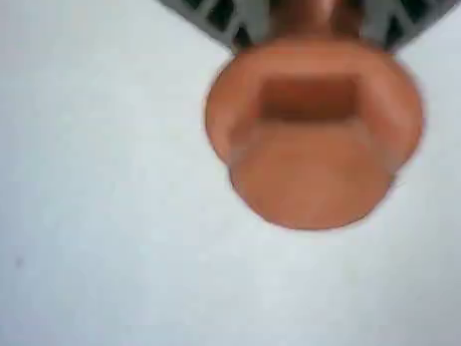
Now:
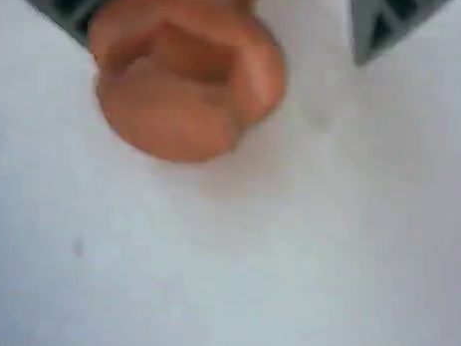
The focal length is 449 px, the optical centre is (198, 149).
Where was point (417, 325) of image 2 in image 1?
[328, 313]
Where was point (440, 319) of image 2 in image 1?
[347, 314]
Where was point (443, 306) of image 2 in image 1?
[353, 304]
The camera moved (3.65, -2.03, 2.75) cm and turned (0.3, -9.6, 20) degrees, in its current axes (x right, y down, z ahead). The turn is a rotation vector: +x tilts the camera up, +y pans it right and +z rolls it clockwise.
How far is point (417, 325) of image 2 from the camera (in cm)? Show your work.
Same point in image 1: (328, 313)
Lens distortion: small
With the camera's turn undone = (328, 313) rotated by (-0.3, 9.6, -20) degrees = (468, 256)
Parallax in y = 256 - 325 = -69 px
Pixels from centre = 256 - 149 = 107 px
Depth = (focal length * move down - pixels from centre * move ahead) / parallax = (449 * (-2.03) - 107 * 2.75) / (-69) = (-911.47 - 294.25) / (-69) = -1205.72 / (-69) = 17.5 cm
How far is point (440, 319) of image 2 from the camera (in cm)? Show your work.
Same point in image 1: (347, 314)
Lens distortion: small
With the camera's turn undone = (347, 314) rotated by (-0.3, 9.6, -20) degrees = (489, 251)
Parallax in y = 251 - 319 = -68 px
Pixels from centre = 251 - 149 = 102 px
Depth = (focal length * move down - pixels from centre * move ahead) / parallax = (449 * (-2.03) - 102 * 2.75) / (-68) = (-911.47 - 280.5) / (-68) = -1191.97 / (-68) = 17.5 cm
